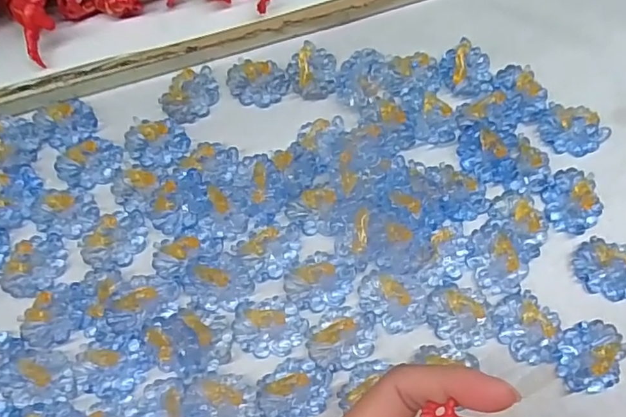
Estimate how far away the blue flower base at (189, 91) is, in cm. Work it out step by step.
Edges: (159, 98), (219, 98)
True size ≈ 3.6 cm
Size in pixels = 219 - 159 = 60 px
Focal length ≈ 500 px
Depth = focal length · true size / size in pixels = 500 · 3.6 / 60 = 30.0 cm
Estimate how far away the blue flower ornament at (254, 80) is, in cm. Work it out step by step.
Edges: (226, 83), (290, 83)
True size ≈ 3.9 cm
Size in pixels = 290 - 226 = 64 px
Depth = focal length · true size / size in pixels = 500 · 3.9 / 64 = 30.5 cm
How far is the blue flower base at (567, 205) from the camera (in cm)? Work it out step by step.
Edges: (572, 168), (572, 234)
True size ≈ 3.6 cm
Size in pixels = 234 - 168 = 66 px
Depth = focal length · true size / size in pixels = 500 · 3.6 / 66 = 27.3 cm
